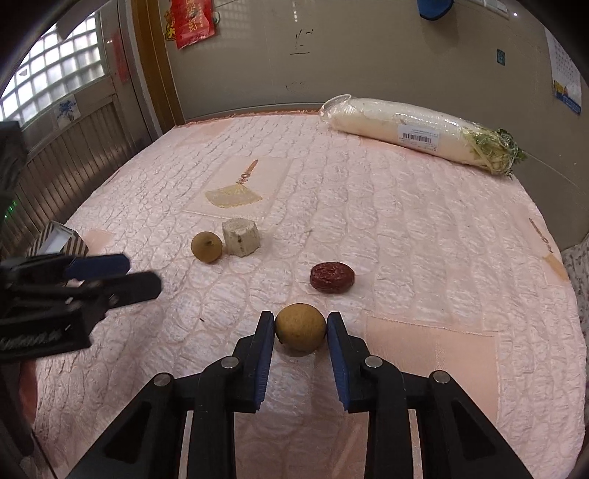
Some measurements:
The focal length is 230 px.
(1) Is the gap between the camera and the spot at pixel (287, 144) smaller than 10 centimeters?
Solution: nope
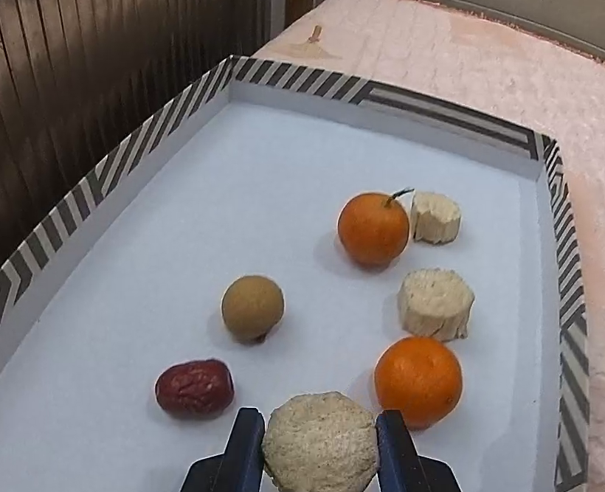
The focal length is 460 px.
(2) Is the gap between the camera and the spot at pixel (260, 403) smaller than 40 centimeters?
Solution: yep
